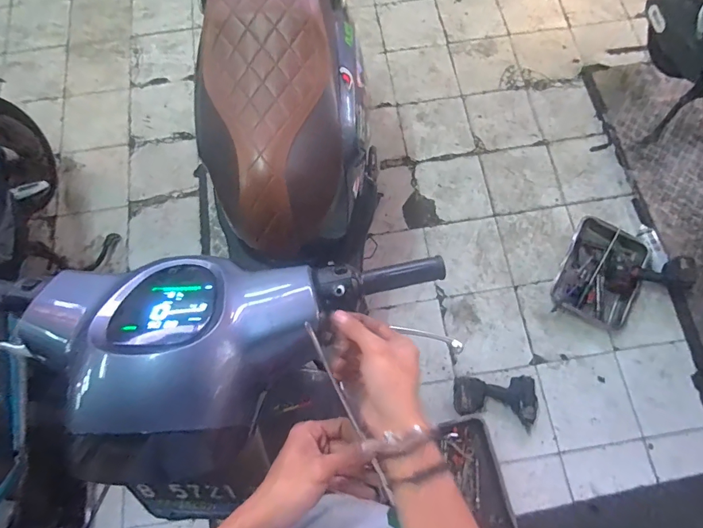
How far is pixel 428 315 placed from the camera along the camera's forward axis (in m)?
1.53

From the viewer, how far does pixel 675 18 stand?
1615 mm

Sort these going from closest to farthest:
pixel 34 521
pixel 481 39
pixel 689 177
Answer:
1. pixel 34 521
2. pixel 689 177
3. pixel 481 39

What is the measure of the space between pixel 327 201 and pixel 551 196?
3.635ft

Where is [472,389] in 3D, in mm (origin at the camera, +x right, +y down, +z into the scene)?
(423, 433, 1358)

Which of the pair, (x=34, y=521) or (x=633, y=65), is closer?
(x=34, y=521)

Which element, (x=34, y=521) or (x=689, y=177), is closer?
(x=34, y=521)

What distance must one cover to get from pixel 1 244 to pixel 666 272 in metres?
2.20

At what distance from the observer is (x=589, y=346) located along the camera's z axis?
1.47m

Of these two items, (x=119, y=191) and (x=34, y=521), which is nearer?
(x=34, y=521)

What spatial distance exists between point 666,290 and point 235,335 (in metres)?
1.67

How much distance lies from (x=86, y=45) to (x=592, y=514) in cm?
288.3

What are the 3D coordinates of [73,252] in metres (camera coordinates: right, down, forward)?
(-1.095, -0.044, 1.626)

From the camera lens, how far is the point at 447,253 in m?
1.59

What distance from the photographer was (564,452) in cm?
135.7

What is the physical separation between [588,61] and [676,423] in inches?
62.64

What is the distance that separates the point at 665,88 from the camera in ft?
5.75

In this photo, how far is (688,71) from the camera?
58.23 inches

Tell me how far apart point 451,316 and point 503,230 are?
1.385 feet

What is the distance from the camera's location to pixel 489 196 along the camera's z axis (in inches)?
65.17

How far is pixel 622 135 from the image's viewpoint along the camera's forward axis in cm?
170.6

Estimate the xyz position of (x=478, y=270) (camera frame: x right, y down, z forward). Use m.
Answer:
(0.506, 0.024, 1.564)

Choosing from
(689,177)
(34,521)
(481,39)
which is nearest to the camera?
(34,521)
